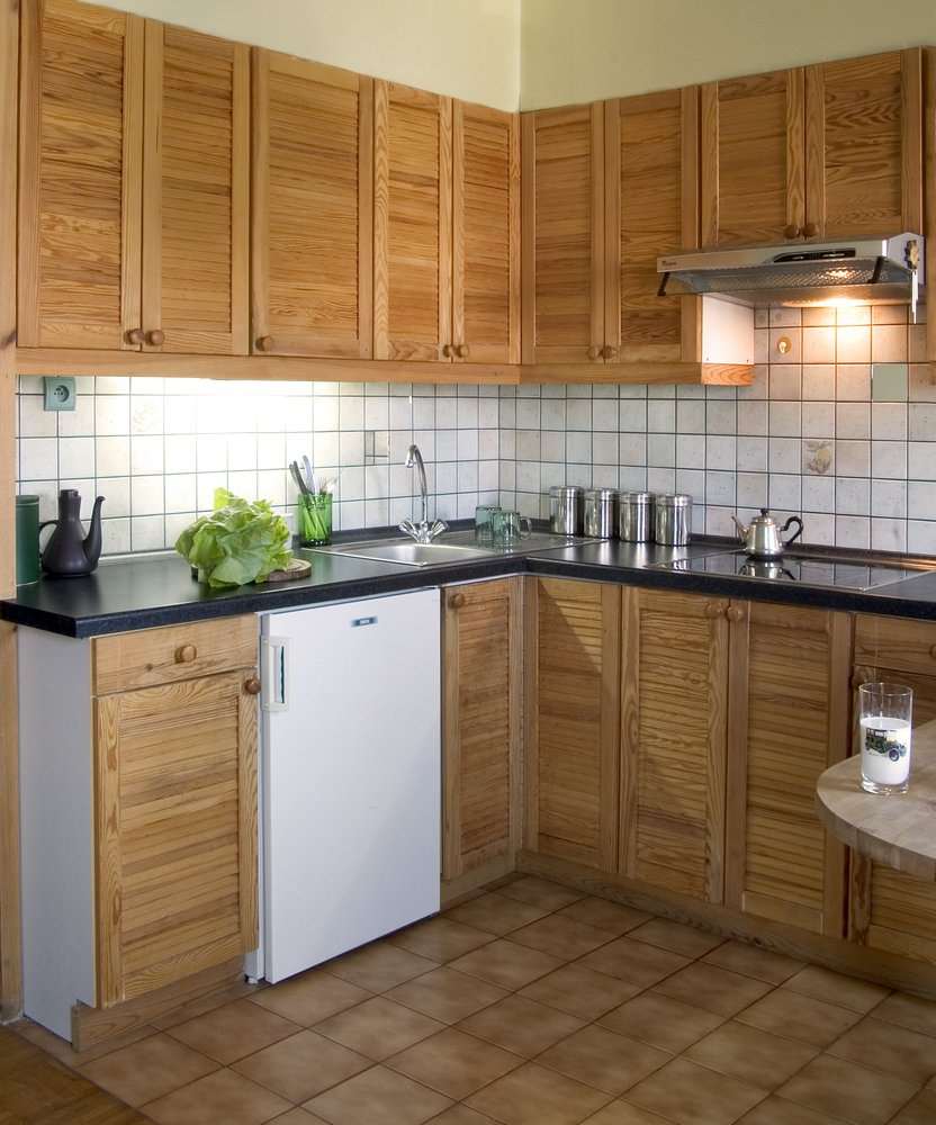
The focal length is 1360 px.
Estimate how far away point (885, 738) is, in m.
1.99
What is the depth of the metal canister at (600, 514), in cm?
418.4
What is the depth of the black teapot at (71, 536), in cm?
322.3
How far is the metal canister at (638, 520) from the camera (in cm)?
408.6
